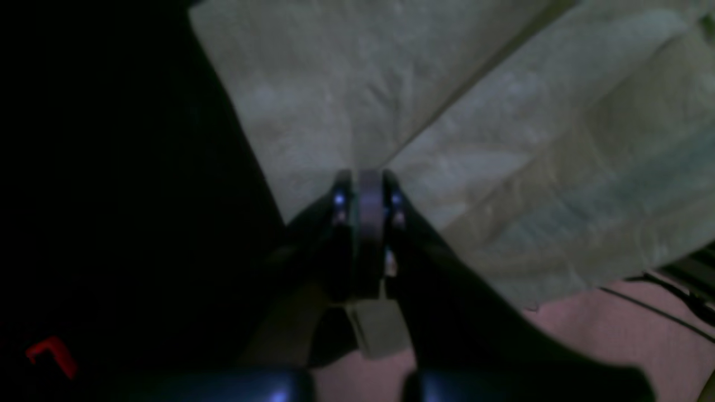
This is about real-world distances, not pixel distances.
How far do you reckon the spot at (x=311, y=151) is from the spot at (x=455, y=105)? A rough figure will do. Reply in plain English.
Somewhere around 6 cm.
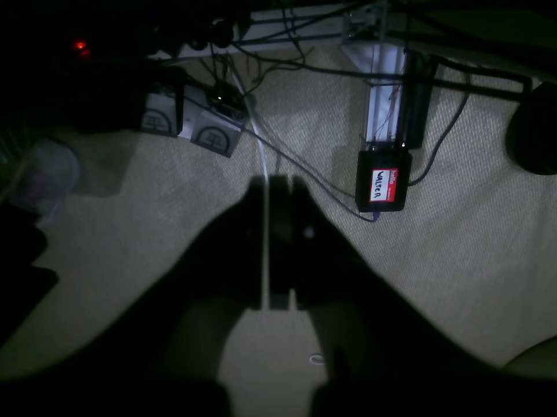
How far do you reckon the spot at (x=306, y=154) is from the spot at (x=361, y=238)? A rough figure will do. Reply in plain English.
Somewhere around 27 cm.
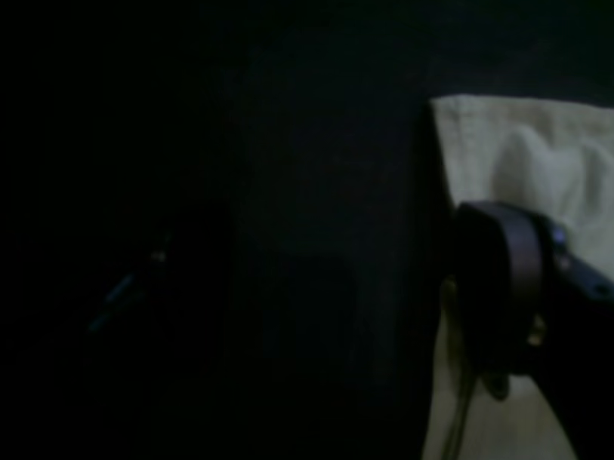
How far do you reckon the spot at (x=489, y=429) is from the spot at (x=523, y=133)? A rough figure will do. Reply in plain English.
Somewhere around 13 cm.
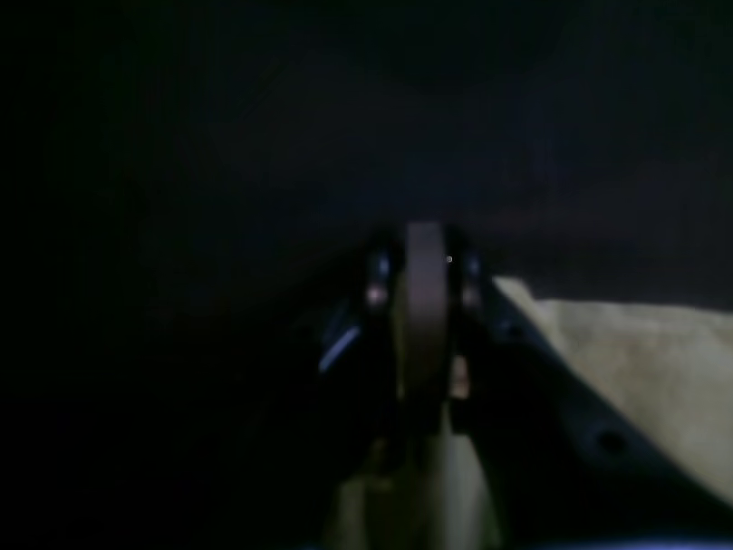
How far do you reckon the spot at (x=315, y=174) is from the spot at (x=100, y=207)? A rough figure will do. Reply in plain English.
Somewhere around 5 cm.
